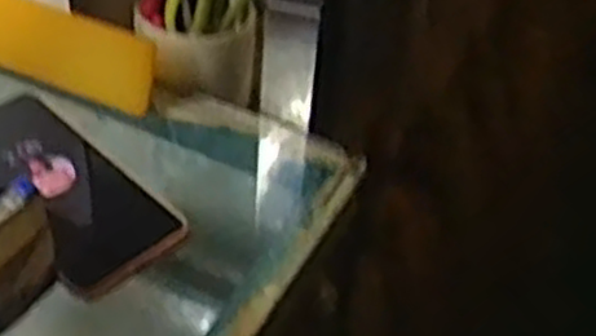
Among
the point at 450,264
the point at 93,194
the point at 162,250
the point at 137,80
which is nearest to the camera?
the point at 162,250

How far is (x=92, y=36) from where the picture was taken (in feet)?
2.005

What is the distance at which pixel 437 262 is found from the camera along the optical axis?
3.421 feet

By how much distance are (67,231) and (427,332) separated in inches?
19.24

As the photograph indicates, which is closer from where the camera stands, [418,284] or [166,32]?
[166,32]

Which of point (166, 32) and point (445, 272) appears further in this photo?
point (445, 272)

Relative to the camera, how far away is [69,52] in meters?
0.626

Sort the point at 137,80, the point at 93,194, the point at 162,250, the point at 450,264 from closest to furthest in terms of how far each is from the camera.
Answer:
the point at 162,250
the point at 137,80
the point at 93,194
the point at 450,264

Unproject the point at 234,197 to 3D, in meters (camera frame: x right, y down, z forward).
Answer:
(-0.045, 0.021, 0.672)

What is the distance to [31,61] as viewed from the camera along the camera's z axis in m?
0.645

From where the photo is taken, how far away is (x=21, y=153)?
1.831ft

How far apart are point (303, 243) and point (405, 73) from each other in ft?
0.596

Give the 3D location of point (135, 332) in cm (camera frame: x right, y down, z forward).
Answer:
(-12.3, 12.4, 71.1)

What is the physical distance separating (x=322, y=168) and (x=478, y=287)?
1.638 ft

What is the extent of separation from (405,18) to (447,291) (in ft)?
1.630

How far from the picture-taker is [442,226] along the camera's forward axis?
1.026m

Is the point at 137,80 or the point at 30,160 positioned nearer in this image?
the point at 30,160

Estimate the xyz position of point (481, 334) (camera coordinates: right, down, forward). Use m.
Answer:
(0.202, 0.183, 1.064)

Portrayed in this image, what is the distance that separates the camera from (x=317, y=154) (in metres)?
0.610

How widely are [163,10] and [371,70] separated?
14.7 centimetres

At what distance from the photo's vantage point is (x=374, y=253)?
1.047 metres

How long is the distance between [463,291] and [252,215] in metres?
0.442

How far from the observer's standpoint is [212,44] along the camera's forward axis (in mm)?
629
